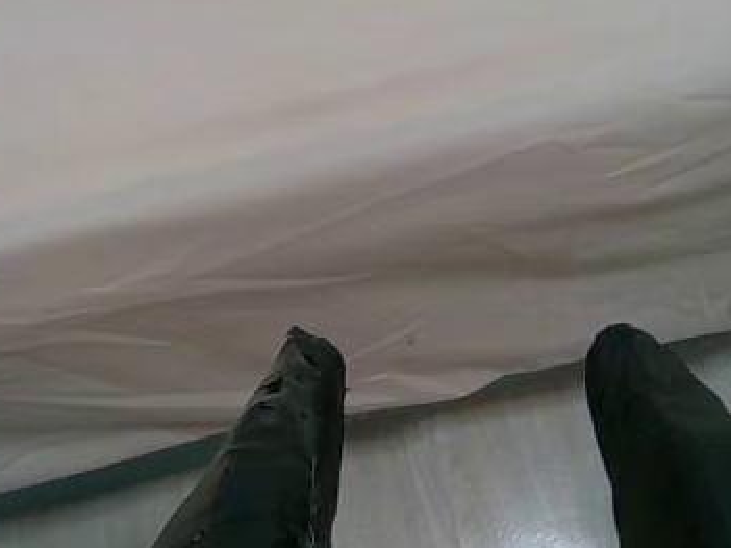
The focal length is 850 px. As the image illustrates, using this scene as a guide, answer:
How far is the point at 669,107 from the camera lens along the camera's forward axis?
350mm

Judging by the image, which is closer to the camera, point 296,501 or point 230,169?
point 296,501

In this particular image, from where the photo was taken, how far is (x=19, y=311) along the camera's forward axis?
0.37 m

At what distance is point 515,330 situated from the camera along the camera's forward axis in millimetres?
471

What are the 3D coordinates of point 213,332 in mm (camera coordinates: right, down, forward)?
(-72, 28, 406)

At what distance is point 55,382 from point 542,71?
26.5cm

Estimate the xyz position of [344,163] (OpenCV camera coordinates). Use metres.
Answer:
(-0.008, -0.044, 0.343)

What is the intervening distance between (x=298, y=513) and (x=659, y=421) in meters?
0.04

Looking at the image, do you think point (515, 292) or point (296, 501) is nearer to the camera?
point (296, 501)

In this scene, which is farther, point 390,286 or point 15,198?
point 390,286

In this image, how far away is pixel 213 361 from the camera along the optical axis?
422mm

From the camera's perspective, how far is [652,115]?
35.3 cm

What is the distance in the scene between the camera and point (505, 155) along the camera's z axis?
354 millimetres

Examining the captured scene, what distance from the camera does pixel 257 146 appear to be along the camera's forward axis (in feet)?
1.10

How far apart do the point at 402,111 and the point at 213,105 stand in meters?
0.07

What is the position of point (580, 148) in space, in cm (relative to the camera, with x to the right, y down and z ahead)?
(9.0, -5.2, 36.0)

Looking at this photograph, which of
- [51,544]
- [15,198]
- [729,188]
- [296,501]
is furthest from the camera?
[51,544]

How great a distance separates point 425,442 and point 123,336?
374 millimetres

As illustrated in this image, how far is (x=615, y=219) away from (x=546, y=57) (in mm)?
103

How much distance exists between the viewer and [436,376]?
0.49 metres

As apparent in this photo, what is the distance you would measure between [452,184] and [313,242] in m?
0.07

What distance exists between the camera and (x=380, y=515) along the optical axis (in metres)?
0.69

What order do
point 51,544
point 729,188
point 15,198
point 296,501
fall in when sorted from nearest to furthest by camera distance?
point 296,501 < point 15,198 < point 729,188 < point 51,544
